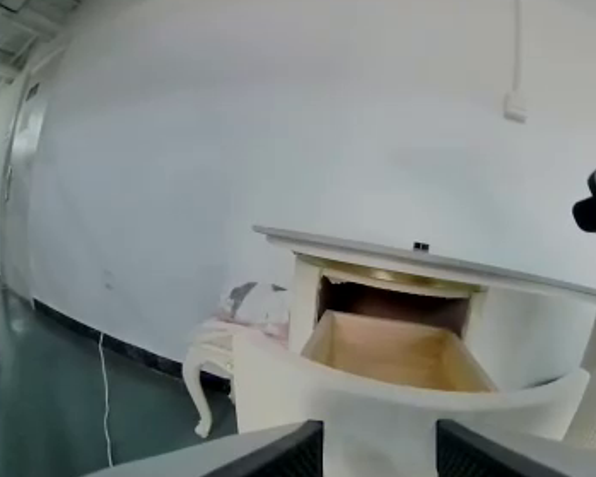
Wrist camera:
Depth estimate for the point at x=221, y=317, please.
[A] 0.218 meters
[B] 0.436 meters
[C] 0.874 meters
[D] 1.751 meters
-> C
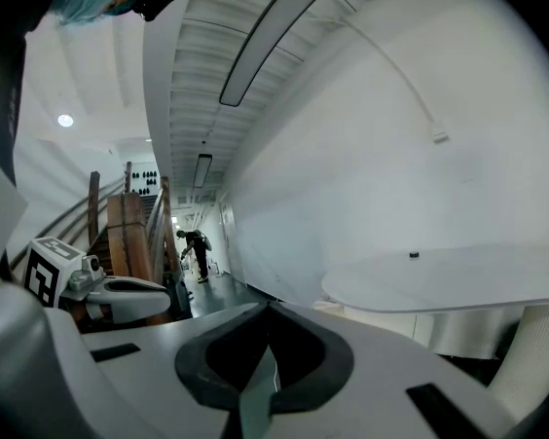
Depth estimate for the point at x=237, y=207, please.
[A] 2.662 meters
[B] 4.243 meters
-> A
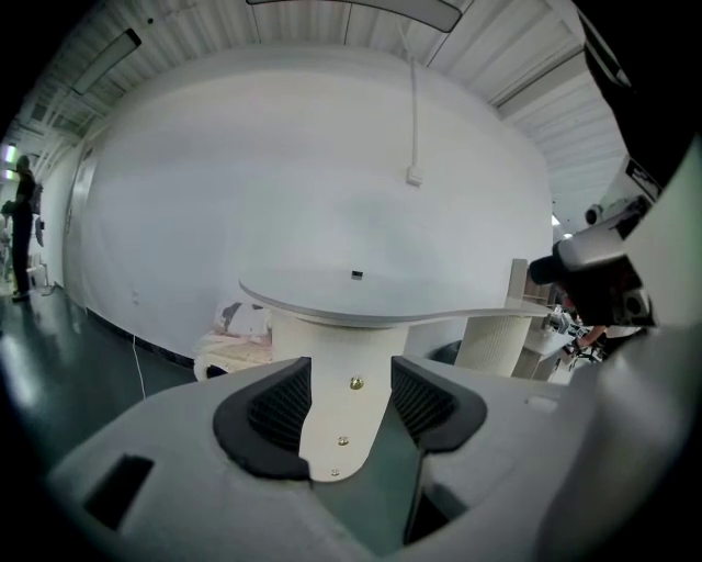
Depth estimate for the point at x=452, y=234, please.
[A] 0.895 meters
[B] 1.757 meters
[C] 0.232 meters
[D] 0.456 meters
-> A
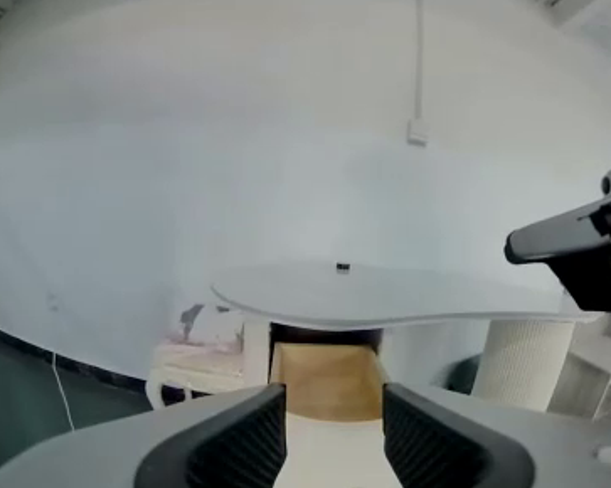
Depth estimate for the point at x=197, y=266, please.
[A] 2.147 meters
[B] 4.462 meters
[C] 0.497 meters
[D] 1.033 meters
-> D
